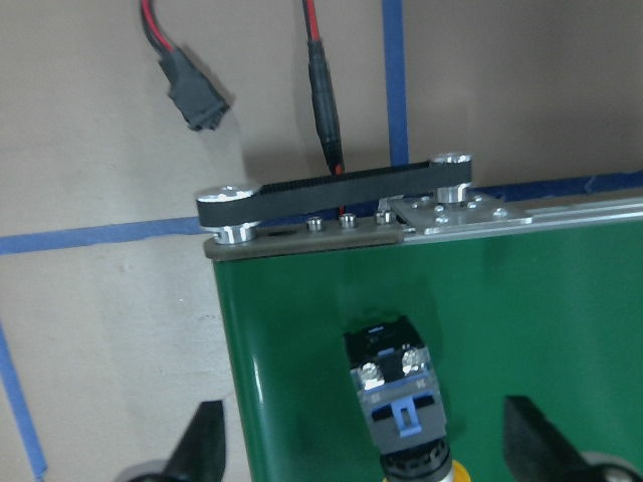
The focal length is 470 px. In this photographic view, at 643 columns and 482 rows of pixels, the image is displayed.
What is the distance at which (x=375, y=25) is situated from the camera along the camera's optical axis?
232 millimetres

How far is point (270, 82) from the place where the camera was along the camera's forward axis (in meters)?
0.237

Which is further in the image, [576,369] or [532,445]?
[576,369]

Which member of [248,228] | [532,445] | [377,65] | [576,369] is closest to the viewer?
[532,445]

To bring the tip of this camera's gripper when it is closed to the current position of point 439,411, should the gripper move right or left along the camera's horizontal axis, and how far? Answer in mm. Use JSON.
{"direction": "right", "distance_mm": 33}

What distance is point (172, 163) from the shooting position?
0.807 feet

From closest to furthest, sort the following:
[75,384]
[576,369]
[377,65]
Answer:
[576,369] → [377,65] → [75,384]

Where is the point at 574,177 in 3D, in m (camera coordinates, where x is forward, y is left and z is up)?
(0.260, -0.140, 0.037)

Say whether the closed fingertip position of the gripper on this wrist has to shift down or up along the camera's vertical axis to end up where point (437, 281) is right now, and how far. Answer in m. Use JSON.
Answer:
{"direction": "up", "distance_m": 0.041}

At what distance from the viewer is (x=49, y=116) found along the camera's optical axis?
23.6 cm

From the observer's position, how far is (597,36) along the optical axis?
0.787ft

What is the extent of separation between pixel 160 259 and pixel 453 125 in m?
0.177

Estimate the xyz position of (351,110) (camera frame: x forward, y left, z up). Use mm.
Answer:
(243, -14, 69)

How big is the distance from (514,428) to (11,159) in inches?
10.24

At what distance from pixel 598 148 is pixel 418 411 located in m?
0.181

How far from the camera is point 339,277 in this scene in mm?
193

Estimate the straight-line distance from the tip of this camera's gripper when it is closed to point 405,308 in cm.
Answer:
5.4

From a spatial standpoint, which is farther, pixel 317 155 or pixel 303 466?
pixel 317 155

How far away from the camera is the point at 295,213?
190mm

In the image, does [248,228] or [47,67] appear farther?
[47,67]

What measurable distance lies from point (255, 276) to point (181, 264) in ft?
0.290

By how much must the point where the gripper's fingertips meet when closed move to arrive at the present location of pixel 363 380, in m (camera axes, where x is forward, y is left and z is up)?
(0.018, -0.002, 0.005)

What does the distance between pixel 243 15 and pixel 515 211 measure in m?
0.159

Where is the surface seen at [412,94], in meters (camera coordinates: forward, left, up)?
(0.243, -0.046, 0.077)

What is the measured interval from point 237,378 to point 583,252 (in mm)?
159

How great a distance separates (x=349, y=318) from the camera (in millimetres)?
199

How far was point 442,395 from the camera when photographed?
0.212 metres
